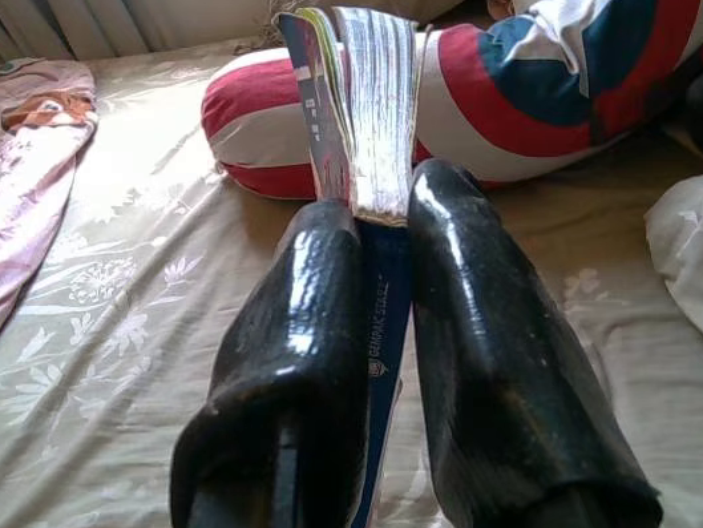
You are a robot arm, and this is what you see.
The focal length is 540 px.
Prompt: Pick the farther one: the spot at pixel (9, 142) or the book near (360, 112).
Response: the spot at pixel (9, 142)

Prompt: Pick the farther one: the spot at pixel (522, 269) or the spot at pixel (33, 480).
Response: the spot at pixel (33, 480)

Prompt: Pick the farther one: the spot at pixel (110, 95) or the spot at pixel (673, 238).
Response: the spot at pixel (110, 95)

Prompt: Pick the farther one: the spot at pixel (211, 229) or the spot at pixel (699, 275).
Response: the spot at pixel (211, 229)

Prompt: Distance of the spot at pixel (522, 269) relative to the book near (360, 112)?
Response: about 0.051 m

